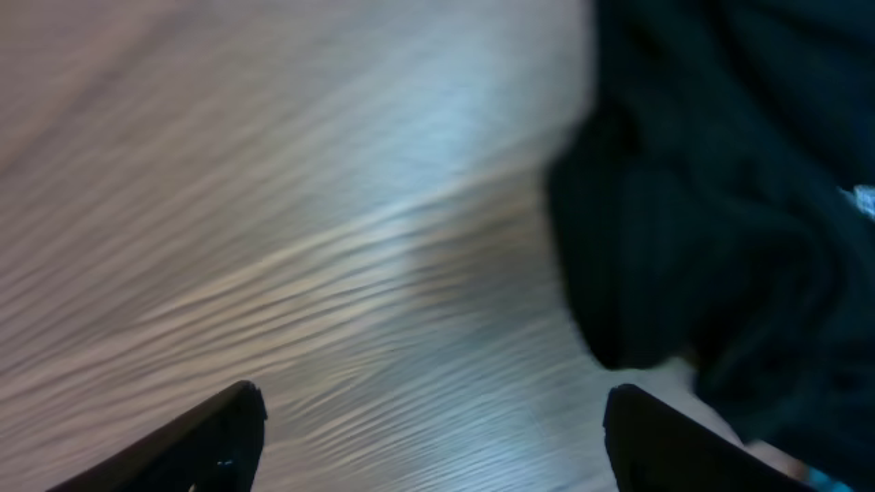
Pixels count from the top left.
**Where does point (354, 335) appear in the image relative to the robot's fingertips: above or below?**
above

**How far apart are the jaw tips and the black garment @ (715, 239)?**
6 inches

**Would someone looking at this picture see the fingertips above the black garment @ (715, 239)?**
no

